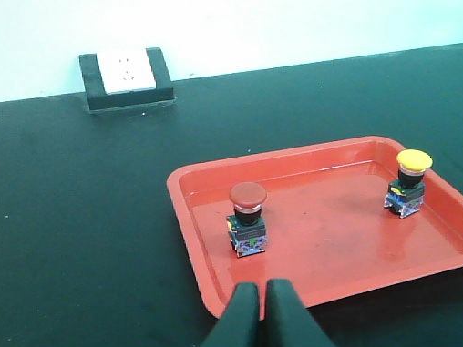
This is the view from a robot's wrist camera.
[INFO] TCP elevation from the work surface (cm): 25.1
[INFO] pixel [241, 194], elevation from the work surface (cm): 7.8
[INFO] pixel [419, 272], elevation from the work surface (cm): 3.2
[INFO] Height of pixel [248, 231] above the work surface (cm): 3.8
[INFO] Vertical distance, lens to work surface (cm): 34.7
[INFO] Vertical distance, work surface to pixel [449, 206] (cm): 2.1
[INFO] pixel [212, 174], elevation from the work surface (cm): 2.3
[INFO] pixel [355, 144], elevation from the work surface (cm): 2.8
